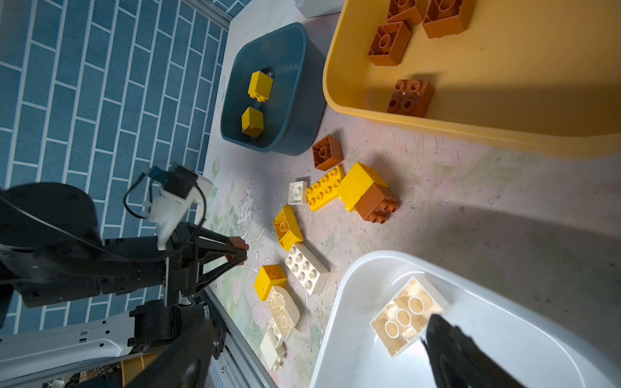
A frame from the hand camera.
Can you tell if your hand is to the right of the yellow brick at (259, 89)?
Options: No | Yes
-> Yes
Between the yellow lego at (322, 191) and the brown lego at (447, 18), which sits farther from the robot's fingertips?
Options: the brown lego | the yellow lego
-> the brown lego
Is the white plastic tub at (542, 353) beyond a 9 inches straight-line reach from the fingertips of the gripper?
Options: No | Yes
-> No
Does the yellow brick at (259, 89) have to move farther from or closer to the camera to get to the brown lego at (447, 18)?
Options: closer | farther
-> closer
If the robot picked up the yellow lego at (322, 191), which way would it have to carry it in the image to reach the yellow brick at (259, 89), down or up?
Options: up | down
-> up
